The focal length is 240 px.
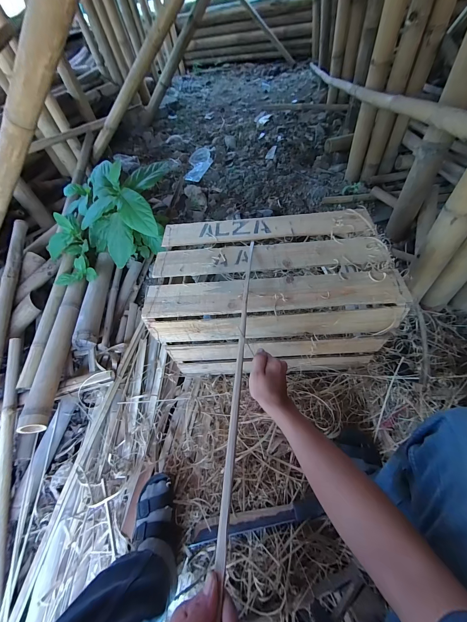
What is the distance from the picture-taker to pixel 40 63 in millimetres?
517

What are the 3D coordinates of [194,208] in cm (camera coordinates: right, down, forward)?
(-22.5, -59.7, 141.7)

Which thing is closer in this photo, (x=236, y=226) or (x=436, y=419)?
(x=436, y=419)

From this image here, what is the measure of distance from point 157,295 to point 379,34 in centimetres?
140.8

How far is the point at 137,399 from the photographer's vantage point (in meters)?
0.81

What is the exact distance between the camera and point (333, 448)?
0.35 meters

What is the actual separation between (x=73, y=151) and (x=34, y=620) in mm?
1941

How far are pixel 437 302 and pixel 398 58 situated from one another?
1.04 m

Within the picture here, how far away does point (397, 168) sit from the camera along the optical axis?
132.9 cm

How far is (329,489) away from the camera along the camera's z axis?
1.072 feet

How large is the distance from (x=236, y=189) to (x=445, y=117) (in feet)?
3.53

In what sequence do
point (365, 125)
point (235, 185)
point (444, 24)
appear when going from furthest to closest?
point (235, 185) > point (365, 125) > point (444, 24)

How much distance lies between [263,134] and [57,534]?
7.855 feet

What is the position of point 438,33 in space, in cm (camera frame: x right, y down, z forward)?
(79.3, -107.7, 94.6)

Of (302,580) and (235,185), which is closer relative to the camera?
(302,580)

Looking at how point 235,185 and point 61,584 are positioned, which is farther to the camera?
point 235,185

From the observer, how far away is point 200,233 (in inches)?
27.89

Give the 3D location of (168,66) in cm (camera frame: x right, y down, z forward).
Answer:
(-47.5, -178.0, 177.8)

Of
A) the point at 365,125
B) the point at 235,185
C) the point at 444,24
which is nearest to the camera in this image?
the point at 444,24

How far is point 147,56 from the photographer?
1126 mm

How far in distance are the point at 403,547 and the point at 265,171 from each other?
5.753 feet

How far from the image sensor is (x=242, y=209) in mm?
1404

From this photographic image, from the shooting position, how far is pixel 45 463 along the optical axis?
2.382 feet
